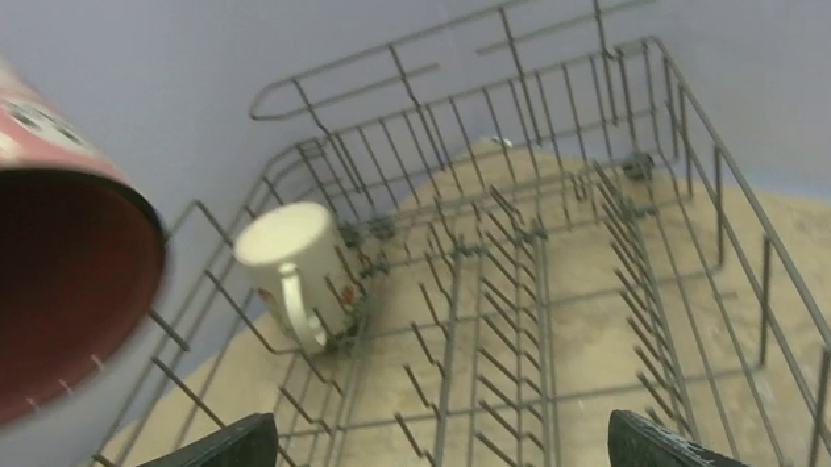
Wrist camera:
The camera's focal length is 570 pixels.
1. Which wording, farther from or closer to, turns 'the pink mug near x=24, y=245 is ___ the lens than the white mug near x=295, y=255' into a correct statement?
Closer to
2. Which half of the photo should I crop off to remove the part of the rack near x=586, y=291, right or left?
Right
